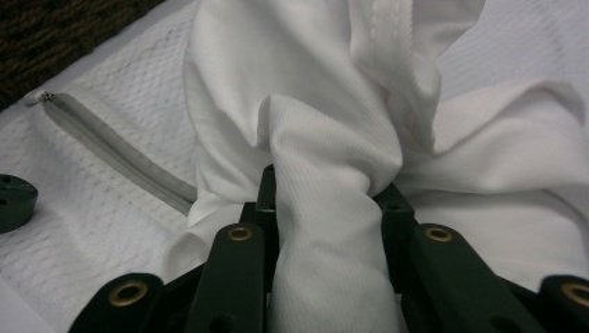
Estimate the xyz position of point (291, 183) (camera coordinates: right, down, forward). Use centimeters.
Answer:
(-0.1, 0.4, 7.6)

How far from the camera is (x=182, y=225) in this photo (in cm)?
13.5

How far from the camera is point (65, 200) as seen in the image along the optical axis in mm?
146

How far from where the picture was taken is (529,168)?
0.316ft

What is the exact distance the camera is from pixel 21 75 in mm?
182

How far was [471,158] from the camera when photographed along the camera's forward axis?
9.8 centimetres

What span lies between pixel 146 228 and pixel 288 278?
0.328 ft

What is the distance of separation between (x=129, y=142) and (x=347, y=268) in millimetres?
147

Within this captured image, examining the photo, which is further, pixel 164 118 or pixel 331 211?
pixel 164 118

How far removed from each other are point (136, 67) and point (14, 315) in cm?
14.9

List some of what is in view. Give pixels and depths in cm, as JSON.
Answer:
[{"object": "garment", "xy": [313, 89], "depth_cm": 8.9}]

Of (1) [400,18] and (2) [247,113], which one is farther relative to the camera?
(2) [247,113]

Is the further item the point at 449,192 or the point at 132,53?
the point at 132,53

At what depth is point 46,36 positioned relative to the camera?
0.185 metres

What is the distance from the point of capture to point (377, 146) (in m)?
0.083

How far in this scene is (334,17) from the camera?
0.082 metres

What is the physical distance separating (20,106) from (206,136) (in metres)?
0.148

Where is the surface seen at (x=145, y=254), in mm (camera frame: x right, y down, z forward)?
(-66, 39, 133)
